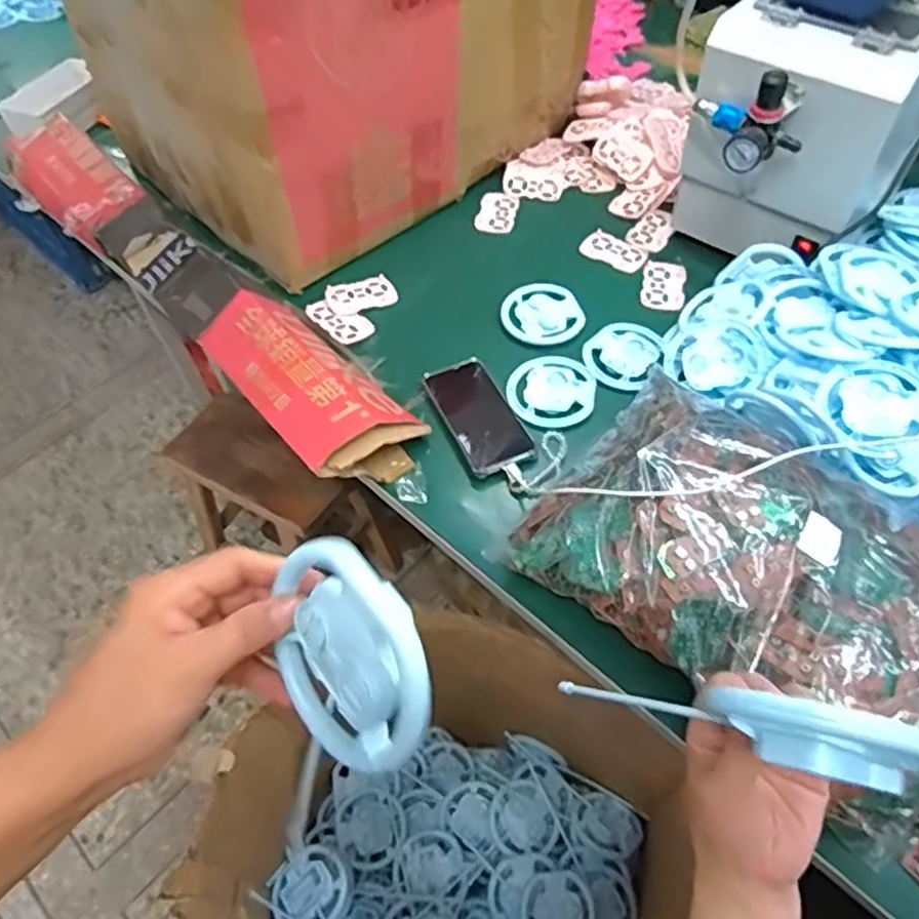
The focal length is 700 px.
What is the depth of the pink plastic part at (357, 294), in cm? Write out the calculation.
Opposite edges: (326, 303), (395, 288)
Real size ≈ 9.4 cm
Size in pixels = √((395 − 326)² + (303 − 288)²) = 71 px
Depth = focal length × real size ÷ size in pixels = 700 × 9.4 ÷ 71 = 92.7 cm
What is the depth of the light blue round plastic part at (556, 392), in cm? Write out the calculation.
Opposite edges: (503, 389), (596, 389)
Real size ≈ 11.0 cm
Size in pixels = 596 − 503 = 93 px
Depth = focal length × real size ÷ size in pixels = 700 × 11.0 ÷ 93 = 82.8 cm
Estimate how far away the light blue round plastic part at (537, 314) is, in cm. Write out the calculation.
Opposite edges: (499, 315), (586, 316)
Real size ≈ 11.2 cm
Size in pixels = √((586 − 499)² + (316 − 315)²) = 87 px
Depth = focal length × real size ÷ size in pixels = 700 × 11.2 ÷ 87 = 90.1 cm
